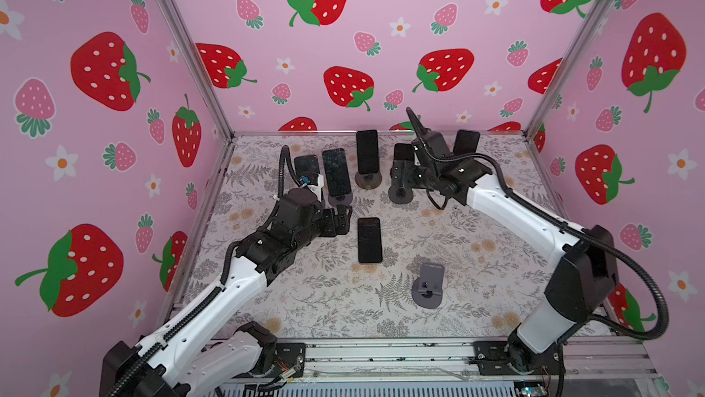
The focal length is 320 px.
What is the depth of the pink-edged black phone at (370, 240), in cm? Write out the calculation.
Edges: (370, 216), (370, 263)
Physical span: about 14.1 cm
Span in the image = 263 - 216 = 47 px
Depth = focal length * physical span / span in the image = 320 * 14.1 / 47 = 96.0 cm
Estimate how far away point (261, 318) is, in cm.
81.8
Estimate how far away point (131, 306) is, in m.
0.762
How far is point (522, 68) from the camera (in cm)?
106.2
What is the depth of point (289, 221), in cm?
57.0
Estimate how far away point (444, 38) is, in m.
0.979
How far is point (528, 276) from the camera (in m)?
0.885
